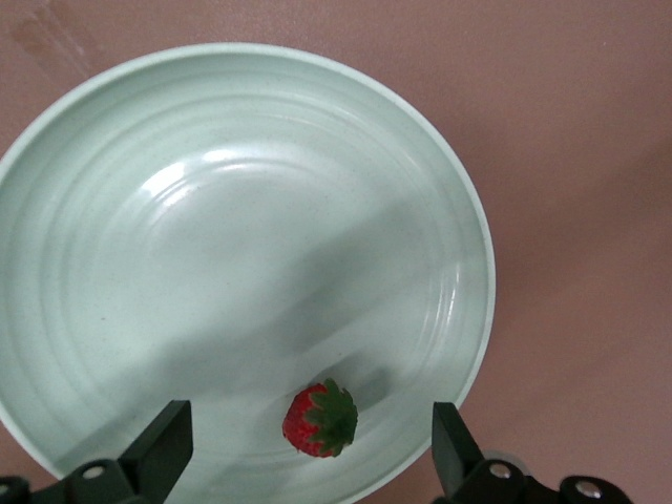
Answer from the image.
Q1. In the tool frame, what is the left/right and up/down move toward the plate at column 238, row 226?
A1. left by 3cm; up by 7cm

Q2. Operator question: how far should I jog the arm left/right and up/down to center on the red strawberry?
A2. right by 0cm; down by 1cm

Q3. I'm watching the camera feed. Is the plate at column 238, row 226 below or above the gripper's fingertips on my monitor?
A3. above

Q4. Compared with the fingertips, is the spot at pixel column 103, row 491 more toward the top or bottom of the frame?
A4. bottom

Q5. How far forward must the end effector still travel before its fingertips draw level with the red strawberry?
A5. 1cm

